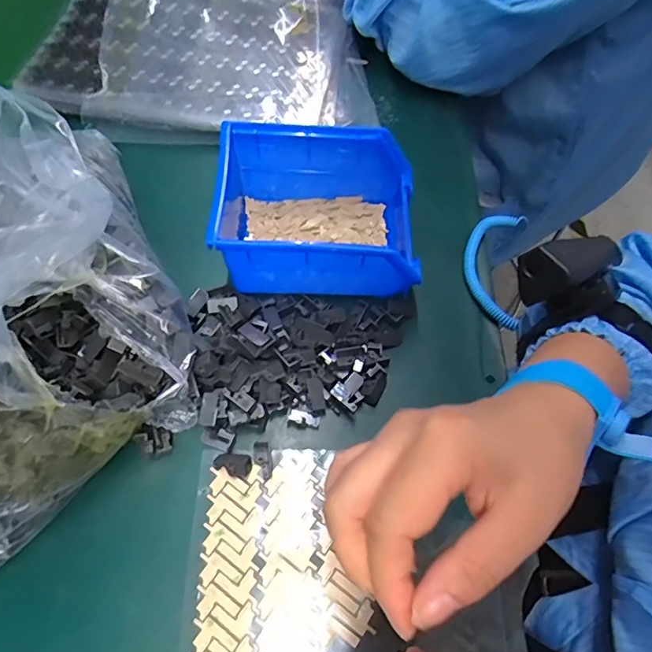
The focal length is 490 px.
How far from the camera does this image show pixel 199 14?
19.26 inches

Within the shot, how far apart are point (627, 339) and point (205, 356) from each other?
0.248 meters

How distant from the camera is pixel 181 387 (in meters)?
0.293

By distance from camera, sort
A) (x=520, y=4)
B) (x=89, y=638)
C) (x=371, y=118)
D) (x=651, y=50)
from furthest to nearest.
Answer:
(x=651, y=50) → (x=371, y=118) → (x=520, y=4) → (x=89, y=638)

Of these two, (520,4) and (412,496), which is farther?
(520,4)

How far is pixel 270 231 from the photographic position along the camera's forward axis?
393 mm

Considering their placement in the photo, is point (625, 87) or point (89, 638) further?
point (625, 87)

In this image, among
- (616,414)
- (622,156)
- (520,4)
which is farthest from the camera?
(622,156)

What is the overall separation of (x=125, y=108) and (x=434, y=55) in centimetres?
26.9

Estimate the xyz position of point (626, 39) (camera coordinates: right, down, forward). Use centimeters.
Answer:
(30.9, -29.3, 50.6)

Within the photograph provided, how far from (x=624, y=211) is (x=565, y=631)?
1492 mm

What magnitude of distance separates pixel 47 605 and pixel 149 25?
0.484m

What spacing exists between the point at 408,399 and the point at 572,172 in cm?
47.5

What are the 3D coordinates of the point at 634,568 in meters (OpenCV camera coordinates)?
(0.168, 0.132, 0.253)

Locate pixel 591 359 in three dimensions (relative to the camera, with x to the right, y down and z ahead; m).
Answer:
(0.144, 0.019, 0.260)

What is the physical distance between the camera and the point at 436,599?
0.163 metres

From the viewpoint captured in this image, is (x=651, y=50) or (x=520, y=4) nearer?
(x=520, y=4)

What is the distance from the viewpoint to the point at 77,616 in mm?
271

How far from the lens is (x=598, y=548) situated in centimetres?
32.1

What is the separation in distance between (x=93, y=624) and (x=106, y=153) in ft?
1.041

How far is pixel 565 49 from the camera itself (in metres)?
0.497

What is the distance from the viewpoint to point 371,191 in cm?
40.3

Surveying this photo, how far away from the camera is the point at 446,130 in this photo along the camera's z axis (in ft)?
1.537
